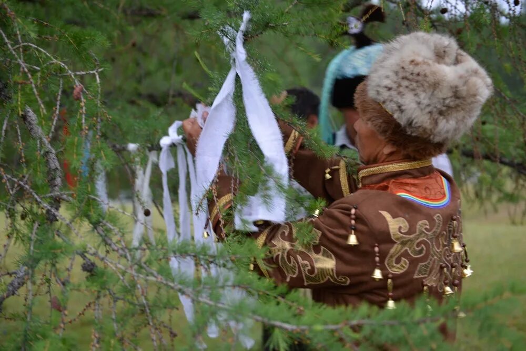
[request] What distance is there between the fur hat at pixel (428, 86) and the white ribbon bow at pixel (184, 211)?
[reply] about 88 cm
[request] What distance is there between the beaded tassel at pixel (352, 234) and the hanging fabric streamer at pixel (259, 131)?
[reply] about 33 cm
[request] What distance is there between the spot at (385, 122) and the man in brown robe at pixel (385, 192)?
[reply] about 17 cm
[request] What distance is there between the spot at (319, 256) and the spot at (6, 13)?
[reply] about 92 cm
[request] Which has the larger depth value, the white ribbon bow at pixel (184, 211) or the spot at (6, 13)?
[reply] the white ribbon bow at pixel (184, 211)
